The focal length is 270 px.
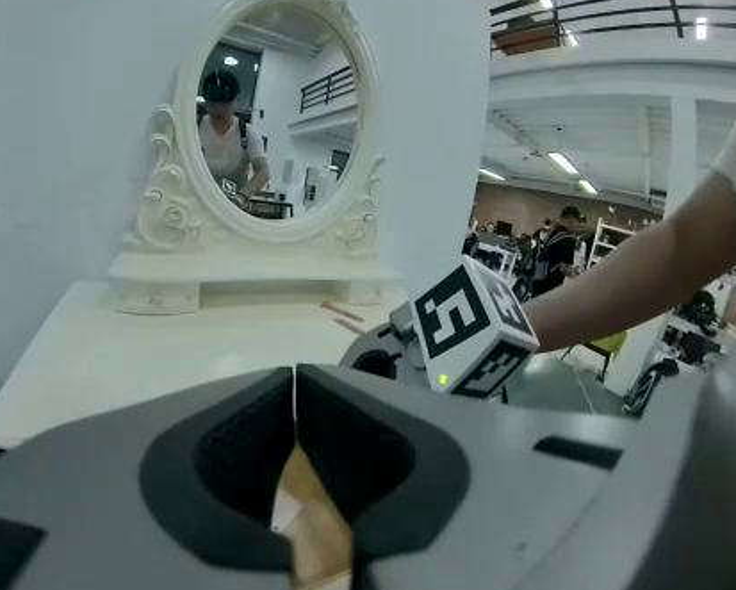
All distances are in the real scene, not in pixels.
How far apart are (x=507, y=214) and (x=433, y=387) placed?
18.840 ft

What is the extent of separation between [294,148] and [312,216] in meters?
0.19

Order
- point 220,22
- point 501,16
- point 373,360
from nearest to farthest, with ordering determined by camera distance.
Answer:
point 373,360 → point 220,22 → point 501,16

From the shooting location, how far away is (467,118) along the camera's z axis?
3.164 feet

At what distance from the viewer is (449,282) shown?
208 millimetres

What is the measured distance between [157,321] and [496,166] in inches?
214.30

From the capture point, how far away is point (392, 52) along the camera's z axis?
2.091 feet

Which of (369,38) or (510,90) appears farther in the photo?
(510,90)

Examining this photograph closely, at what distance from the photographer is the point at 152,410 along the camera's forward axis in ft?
0.21

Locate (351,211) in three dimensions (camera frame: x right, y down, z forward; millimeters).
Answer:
(-40, -240, 757)

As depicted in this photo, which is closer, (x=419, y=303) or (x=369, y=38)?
(x=419, y=303)

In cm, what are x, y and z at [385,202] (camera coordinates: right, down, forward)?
(6.4, -28.8, 83.0)

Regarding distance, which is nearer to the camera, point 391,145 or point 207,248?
point 207,248

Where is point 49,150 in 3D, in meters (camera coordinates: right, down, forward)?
(-0.666, -0.276, 0.256)

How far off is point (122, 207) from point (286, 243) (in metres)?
0.42

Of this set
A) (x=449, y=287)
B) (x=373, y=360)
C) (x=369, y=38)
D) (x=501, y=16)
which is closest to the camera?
(x=449, y=287)

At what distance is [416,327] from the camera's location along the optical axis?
22.2 centimetres

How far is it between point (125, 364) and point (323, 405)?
403mm

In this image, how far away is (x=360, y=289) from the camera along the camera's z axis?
29.34 inches

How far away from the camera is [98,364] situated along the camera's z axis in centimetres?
27.9

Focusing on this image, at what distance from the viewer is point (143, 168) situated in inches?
16.04

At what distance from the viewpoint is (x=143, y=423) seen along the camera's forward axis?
5.7 cm

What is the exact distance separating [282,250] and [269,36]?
563 millimetres
